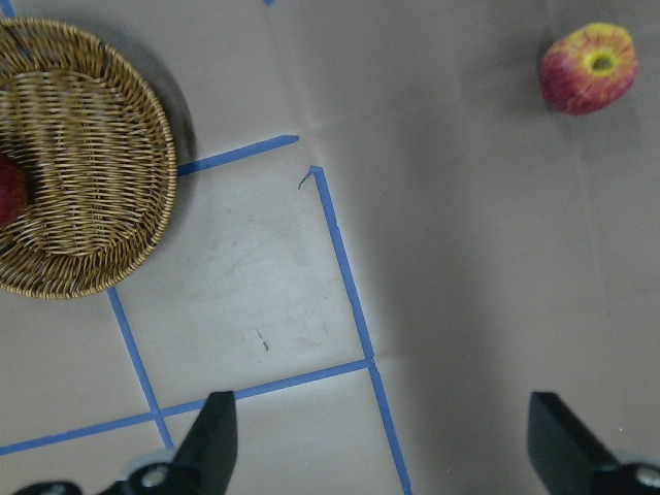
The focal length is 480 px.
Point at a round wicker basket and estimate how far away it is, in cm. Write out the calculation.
Position in the image: (86, 128)
Opposite edges: (88, 33), (88, 294)
Size in pixels = 294 - 33 = 261 px
Real size: about 22.9 cm
Depth = focal length * real size / size in pixels = 480 * 22.9 / 261 = 42.1 cm
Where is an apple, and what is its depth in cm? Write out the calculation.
Position in the image: (588, 69)
Opposite edges: (571, 33), (606, 104)
Size in pixels = sqrt((606 - 571)^2 + (104 - 33)^2) = 79 px
Real size: about 6.3 cm
Depth = focal length * real size / size in pixels = 480 * 6.3 / 79 = 38.3 cm
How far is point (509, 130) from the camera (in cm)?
44.1
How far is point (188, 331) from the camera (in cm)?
48.6
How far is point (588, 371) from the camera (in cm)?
48.0
